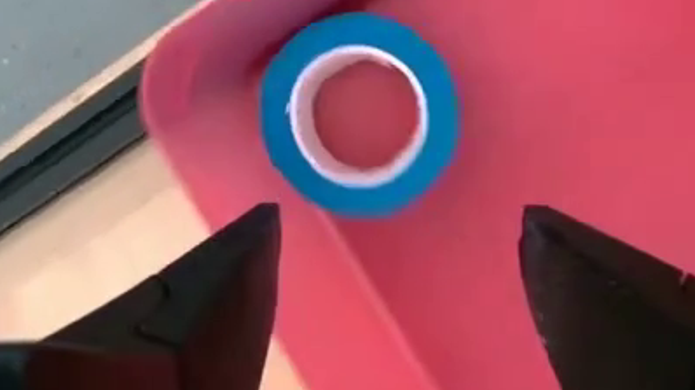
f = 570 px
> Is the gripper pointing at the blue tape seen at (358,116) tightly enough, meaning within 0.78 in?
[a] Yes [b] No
a
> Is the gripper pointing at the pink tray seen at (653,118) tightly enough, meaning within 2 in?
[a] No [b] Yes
a
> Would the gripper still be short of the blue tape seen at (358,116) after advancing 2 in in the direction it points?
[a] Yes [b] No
a
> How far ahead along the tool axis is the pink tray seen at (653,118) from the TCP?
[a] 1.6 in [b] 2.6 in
b
